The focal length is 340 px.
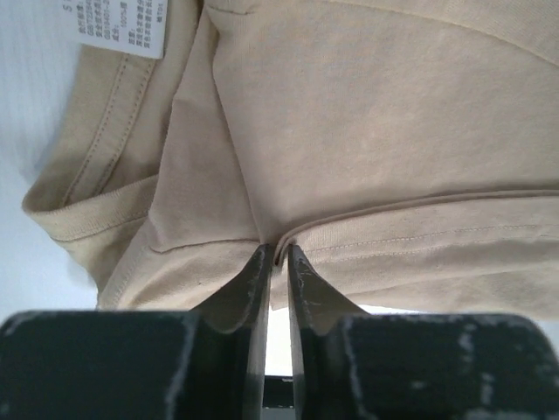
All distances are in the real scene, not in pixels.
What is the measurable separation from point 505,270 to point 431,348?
0.177 metres

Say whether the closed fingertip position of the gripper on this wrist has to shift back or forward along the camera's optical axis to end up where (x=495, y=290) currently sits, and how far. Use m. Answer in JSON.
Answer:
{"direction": "forward", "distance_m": 0.042}

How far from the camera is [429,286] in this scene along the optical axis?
0.184m

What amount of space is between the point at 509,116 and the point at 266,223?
11.1cm

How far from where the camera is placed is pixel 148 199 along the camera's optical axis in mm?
142

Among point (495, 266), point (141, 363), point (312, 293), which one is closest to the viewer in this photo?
point (141, 363)

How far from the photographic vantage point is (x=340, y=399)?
1.61 inches

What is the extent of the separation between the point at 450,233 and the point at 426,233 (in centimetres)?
1.2

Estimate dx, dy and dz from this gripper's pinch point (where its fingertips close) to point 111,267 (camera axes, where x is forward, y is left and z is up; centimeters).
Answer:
(1.2, 8.1, -1.1)

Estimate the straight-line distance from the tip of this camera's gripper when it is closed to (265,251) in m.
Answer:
0.013

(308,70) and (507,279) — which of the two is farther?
(507,279)

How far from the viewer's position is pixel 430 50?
0.124 m

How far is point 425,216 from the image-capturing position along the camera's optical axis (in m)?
0.154

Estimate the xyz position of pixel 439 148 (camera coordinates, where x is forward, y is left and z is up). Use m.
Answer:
(0.144, -0.067, 0.026)

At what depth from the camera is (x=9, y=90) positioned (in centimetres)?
12.4

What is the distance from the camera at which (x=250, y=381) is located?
0.075 metres

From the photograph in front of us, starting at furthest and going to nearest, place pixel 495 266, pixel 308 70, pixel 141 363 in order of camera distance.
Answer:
pixel 495 266
pixel 308 70
pixel 141 363

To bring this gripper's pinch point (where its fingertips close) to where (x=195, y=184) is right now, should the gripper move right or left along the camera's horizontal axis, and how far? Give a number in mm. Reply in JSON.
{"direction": "left", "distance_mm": 31}

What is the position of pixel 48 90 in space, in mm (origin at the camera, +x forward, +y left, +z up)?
(126, 88, 44)

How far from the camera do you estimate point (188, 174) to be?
0.126m

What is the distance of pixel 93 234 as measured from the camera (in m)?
0.142

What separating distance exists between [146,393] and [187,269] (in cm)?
12.2

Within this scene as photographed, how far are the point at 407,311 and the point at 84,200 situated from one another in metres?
0.178

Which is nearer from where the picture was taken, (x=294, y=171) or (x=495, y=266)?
(x=294, y=171)

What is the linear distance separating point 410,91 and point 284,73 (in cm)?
5.0

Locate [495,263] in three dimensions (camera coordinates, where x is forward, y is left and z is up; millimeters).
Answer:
(169, -108, -28)

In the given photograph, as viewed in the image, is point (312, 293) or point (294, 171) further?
point (294, 171)
